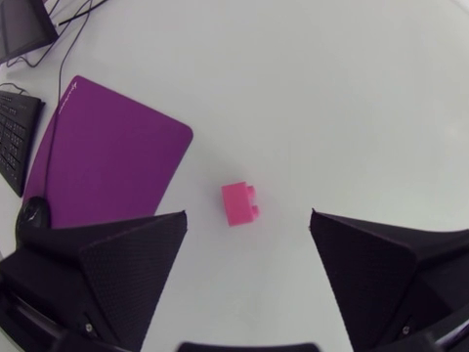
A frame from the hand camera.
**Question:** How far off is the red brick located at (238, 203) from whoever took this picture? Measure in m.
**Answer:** Approximately 0.165 metres.

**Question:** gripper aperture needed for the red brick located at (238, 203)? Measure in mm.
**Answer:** Around 23 millimetres across.

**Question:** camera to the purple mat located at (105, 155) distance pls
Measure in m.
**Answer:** Estimated at 0.218 metres.

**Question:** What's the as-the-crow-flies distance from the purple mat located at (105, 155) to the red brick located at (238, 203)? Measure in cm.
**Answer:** Best guess: 17.0 centimetres.

